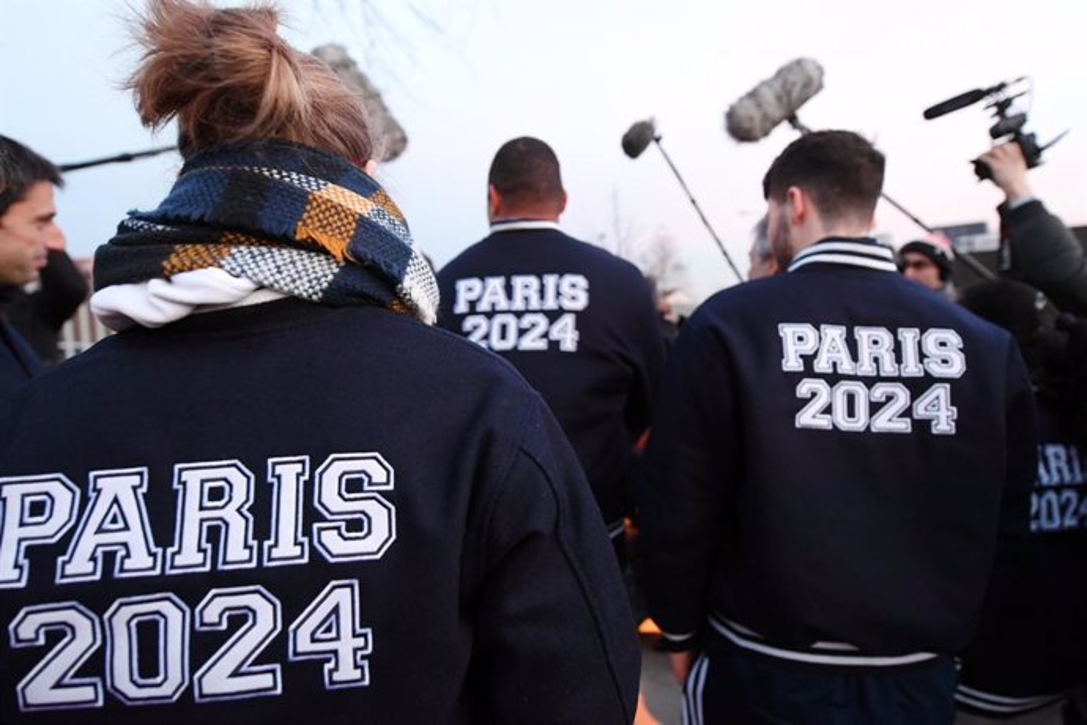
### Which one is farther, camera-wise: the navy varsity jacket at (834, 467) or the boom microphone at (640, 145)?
the boom microphone

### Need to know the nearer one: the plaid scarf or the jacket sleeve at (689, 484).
the plaid scarf

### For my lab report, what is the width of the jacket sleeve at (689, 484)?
0.15 m

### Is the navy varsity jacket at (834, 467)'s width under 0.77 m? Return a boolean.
true

